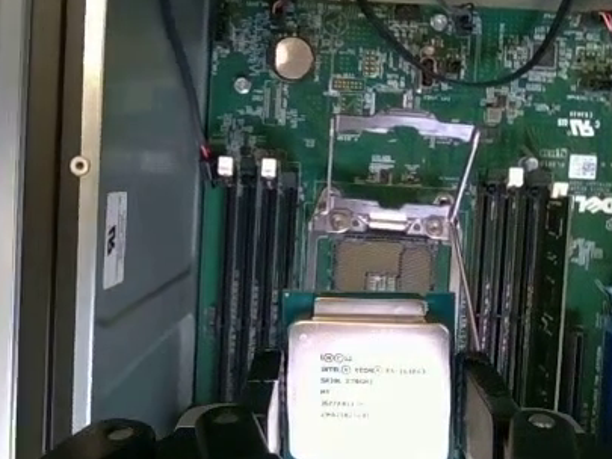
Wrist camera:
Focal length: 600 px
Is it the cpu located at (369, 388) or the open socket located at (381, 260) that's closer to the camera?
The cpu.

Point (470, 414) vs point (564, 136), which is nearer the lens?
Point (470, 414).

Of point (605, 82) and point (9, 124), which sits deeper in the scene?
Point (9, 124).

